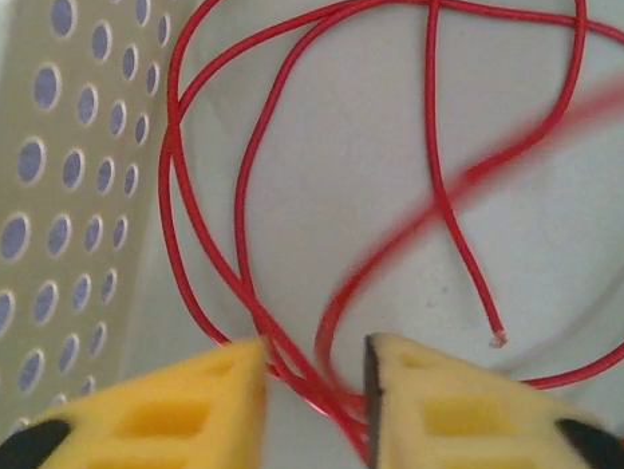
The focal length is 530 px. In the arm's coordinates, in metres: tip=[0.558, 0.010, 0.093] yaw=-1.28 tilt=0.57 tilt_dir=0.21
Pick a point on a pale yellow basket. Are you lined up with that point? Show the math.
Pale yellow basket: at (51, 300)
Spot straight below the gripper: (308, 305)
Offset right in the image ≈ -0.057 m
Offset up in the image ≈ 0.008 m
Image right, in the arm's axes = (cos(yaw), sin(yaw)) = (cos(-1.28), sin(-1.28)) = (0.287, -0.958)
Image up, in the arm's axes = (-sin(yaw), cos(yaw)) = (0.958, 0.287)
Move = offset right · image right + offset up · image up = -0.057 · (0.287, -0.958) + 0.008 · (0.958, 0.287) = (-0.009, 0.057) m
New position = tip + move = (0.558, 0.010) + (-0.009, 0.057) = (0.549, 0.067) m
Length of the move = √((-0.009)² + 0.057²) = 0.058 m
Lined up (within 0.02 m)? 0.058 ≥ 0.02, so no
